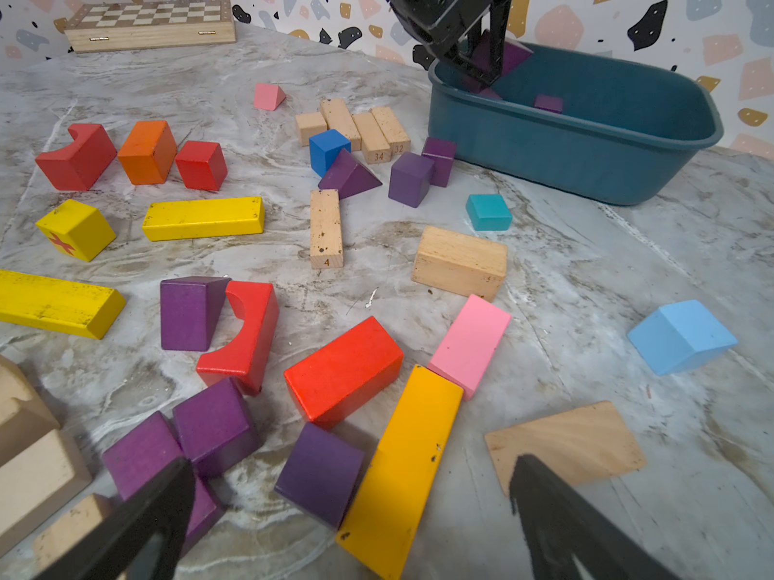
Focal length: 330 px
A vertical line sweeps across the photo from right to left. Which does it reach last, the long yellow bar @ x=376, y=534 or the light blue cube @ x=679, y=339?
The long yellow bar.
To make the long yellow bar @ x=376, y=534's bounding box enclose the light blue cube @ x=679, y=339 as well, do you extend it on the left or right side?
Right.
